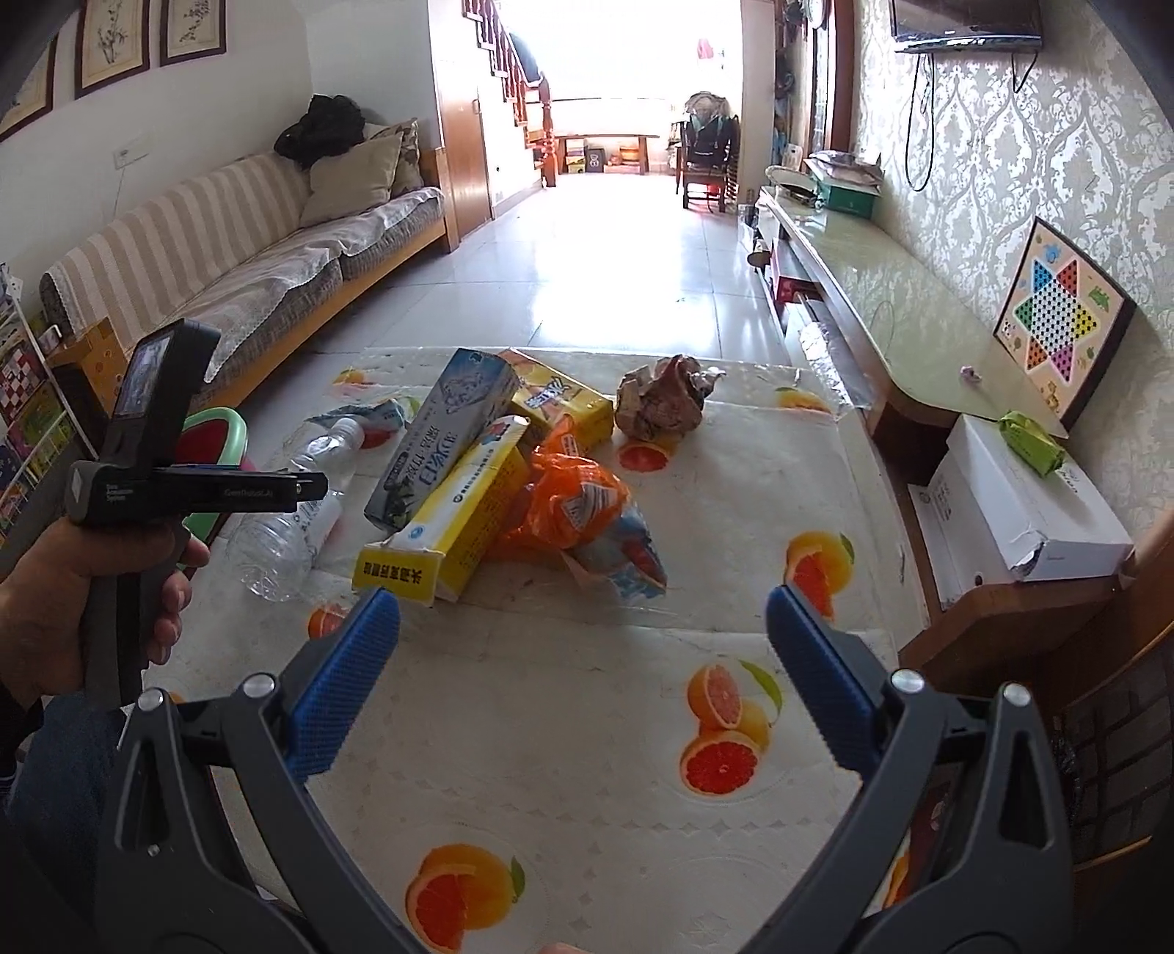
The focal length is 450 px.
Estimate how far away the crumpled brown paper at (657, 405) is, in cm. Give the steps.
Actual size ~ 7.6 cm
Endpoints: (641, 440), (683, 355)
Size in pixels = sqrt((683 - 641)**2 + (440 - 355)**2) = 95 px
Distance from the camera = focal length * actual size / size in pixels = 450 * 7.6 / 95 = 36.0 cm
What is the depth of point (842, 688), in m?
0.068
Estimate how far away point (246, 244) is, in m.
1.309
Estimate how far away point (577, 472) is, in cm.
24.1
